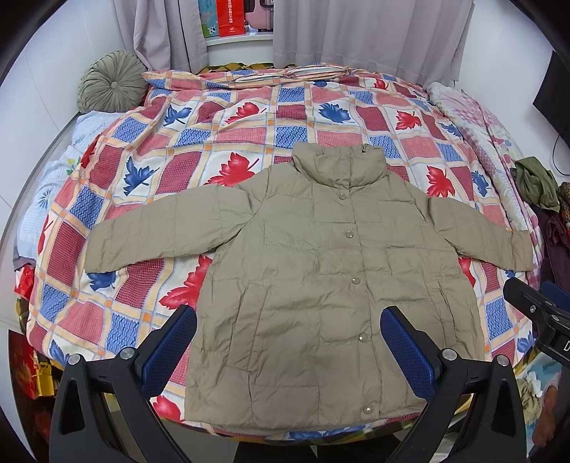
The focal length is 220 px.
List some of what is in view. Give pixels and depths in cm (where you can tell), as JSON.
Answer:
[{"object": "checked quilt", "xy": [221, 142], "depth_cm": 55.3}, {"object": "khaki quilted jacket", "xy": [320, 278], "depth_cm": 38.5}, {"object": "round green cushion", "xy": [110, 85]}]

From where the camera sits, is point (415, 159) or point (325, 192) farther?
point (415, 159)

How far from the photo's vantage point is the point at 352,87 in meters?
0.723

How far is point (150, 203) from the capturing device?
484 mm

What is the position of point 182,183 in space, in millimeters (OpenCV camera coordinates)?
(-266, -155, 504)

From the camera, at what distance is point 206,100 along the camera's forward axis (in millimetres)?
633

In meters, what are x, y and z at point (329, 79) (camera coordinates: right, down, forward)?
(0.183, -0.710, 0.748)

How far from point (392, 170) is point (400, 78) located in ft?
2.770

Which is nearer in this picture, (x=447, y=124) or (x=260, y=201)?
(x=260, y=201)

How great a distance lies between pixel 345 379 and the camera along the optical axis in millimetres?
284

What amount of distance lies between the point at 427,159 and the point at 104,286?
0.989 metres

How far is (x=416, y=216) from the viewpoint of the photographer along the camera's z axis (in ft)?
1.511

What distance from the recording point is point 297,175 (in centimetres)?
50.2

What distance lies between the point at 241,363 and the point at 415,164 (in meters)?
0.697

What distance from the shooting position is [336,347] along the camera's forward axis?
32.1 cm

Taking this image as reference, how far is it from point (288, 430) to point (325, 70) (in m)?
1.153

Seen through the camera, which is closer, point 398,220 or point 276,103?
point 398,220

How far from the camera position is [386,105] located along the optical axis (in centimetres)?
68.7
